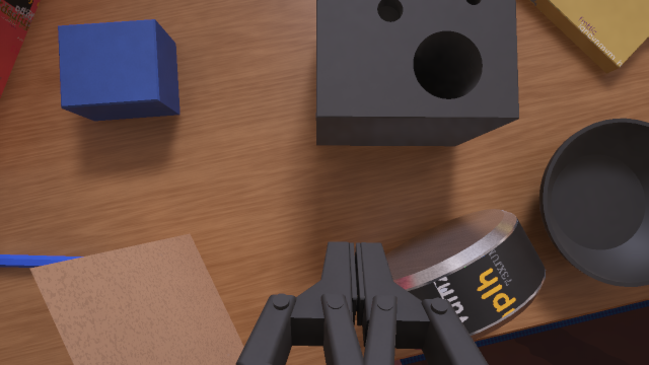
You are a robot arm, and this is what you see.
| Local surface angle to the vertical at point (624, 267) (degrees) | 41 |
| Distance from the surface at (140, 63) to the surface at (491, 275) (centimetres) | 21 |
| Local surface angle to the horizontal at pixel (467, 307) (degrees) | 11 |
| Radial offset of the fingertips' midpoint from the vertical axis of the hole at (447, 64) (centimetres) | 9 |
